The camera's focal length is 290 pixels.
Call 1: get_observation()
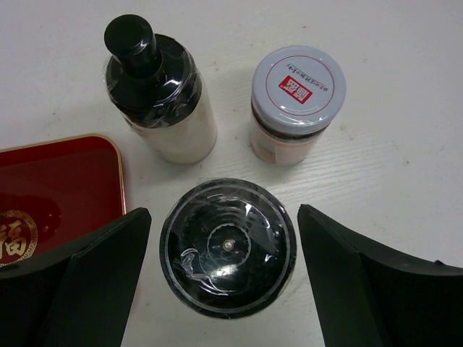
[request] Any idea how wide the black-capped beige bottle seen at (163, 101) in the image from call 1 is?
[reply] approximately 5.6 centimetres
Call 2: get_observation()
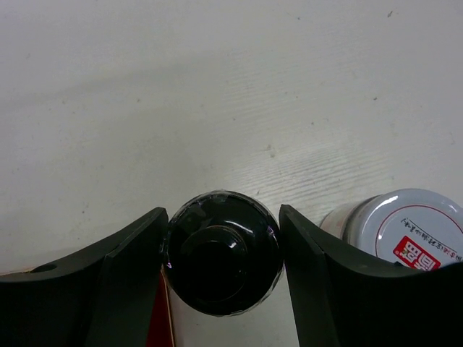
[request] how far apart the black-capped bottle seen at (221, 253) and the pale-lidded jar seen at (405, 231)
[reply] approximately 10.0 centimetres
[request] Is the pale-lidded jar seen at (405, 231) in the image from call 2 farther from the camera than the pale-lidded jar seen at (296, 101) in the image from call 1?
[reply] no
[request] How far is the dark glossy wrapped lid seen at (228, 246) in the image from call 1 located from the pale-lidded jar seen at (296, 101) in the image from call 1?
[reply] approximately 10.5 centimetres
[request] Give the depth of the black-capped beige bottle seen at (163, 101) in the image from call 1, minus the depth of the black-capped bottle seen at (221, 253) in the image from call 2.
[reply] 7.4 centimetres
